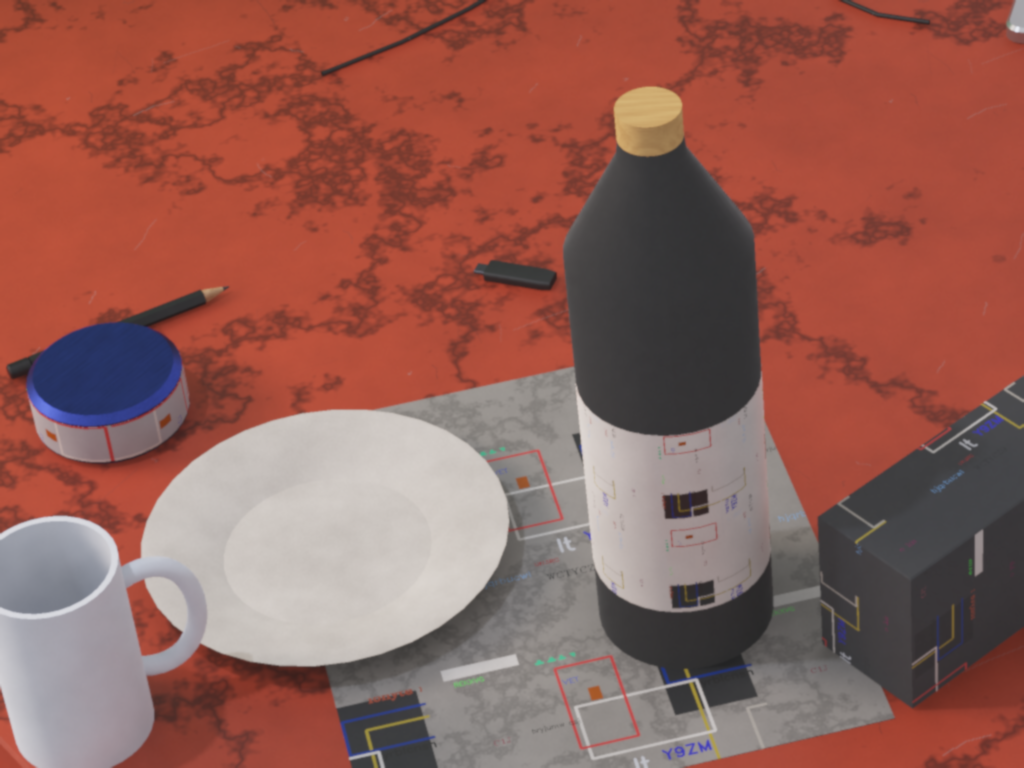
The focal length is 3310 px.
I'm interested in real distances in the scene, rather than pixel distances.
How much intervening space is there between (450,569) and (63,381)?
25.3 cm

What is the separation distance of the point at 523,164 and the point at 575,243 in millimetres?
458

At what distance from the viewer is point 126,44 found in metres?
2.085

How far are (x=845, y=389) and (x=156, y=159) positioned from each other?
18.42 inches

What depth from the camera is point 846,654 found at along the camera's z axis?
5.316 ft

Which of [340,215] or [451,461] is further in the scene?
[340,215]

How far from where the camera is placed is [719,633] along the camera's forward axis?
1618 mm

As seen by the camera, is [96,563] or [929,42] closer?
[96,563]

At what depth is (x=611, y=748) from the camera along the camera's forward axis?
5.233 ft

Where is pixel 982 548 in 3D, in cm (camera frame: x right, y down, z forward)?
(22.3, 7.8, 156.9)

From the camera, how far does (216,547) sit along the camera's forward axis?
1.718m

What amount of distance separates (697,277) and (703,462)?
0.107 m

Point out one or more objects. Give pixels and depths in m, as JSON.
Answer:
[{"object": "plug", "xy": [517, 275], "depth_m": 1.865}, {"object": "plate", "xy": [329, 536], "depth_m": 1.720}]

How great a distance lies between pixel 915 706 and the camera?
5.239 ft

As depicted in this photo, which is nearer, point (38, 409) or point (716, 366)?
point (716, 366)

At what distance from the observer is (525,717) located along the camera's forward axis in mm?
1616

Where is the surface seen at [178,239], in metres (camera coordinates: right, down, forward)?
(-0.195, -0.084, 1.929)

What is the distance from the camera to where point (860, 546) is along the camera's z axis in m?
1.560
